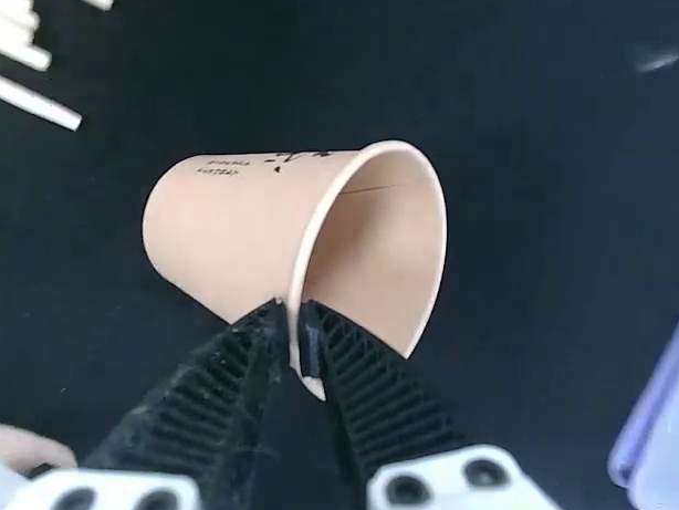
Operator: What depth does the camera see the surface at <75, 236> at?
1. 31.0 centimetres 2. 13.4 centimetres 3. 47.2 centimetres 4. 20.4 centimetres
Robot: 4
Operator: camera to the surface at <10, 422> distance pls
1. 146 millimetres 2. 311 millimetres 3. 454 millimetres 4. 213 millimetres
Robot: 4
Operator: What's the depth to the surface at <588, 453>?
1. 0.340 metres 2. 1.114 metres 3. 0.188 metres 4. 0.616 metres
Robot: 1
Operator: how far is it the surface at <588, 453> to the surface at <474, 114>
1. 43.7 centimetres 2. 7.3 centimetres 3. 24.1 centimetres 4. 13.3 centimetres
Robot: 3
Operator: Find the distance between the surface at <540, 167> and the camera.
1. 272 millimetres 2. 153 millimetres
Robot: 1
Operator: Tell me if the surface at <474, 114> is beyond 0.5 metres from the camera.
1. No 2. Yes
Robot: 1
